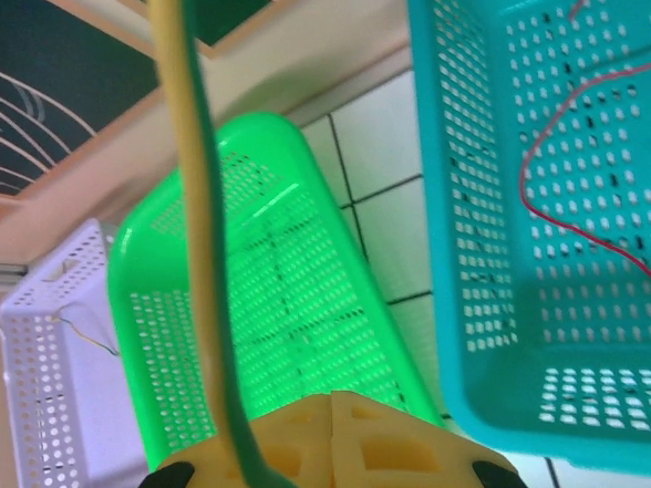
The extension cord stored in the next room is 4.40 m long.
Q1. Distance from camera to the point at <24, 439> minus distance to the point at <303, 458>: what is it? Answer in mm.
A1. 478 mm

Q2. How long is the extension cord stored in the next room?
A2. 4.40 m long

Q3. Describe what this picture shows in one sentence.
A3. A yellow gripper holds a green and yellow cable above several plastic baskets on a tiled floor, with a red cable lying in the teal basket on the right.

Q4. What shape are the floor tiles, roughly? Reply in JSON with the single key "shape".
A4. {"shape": "square"}

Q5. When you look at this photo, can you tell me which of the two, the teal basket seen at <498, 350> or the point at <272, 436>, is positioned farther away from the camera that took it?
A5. the teal basket seen at <498, 350>

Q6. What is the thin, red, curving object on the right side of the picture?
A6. It is a red cable or cord.

